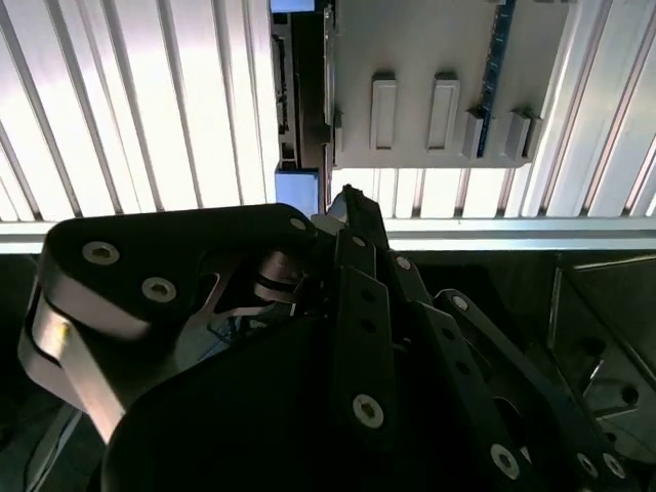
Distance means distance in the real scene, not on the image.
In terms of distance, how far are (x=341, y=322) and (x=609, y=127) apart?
0.361m

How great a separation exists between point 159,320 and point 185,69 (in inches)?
11.59

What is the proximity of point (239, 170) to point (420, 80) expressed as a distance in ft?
0.549

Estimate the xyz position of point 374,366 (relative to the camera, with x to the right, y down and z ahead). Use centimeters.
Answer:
(0.9, 2.2, 7.4)

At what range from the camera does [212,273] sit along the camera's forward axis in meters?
0.095

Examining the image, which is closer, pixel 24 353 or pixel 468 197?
pixel 24 353

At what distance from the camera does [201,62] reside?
0.308 metres

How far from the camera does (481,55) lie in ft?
0.970

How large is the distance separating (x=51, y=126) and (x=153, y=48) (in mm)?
115

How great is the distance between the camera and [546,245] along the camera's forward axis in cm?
39.4

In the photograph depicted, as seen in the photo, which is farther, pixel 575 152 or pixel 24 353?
pixel 575 152

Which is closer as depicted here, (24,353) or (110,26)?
(24,353)

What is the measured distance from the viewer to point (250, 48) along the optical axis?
305 millimetres

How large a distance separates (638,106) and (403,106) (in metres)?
0.192

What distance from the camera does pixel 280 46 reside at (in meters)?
0.164

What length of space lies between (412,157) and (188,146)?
19.0 centimetres

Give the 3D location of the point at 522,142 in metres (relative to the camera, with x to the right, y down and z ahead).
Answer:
(0.150, -0.077, 0.310)

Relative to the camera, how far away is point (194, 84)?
12.48 inches

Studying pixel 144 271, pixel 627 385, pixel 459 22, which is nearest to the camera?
pixel 144 271

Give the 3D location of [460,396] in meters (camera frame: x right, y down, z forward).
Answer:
(0.025, 0.028, 0.075)

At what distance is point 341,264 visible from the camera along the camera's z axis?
105 mm

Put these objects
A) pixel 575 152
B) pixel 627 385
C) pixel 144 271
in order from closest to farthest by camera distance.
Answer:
pixel 144 271
pixel 575 152
pixel 627 385

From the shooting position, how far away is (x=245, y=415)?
0.063m
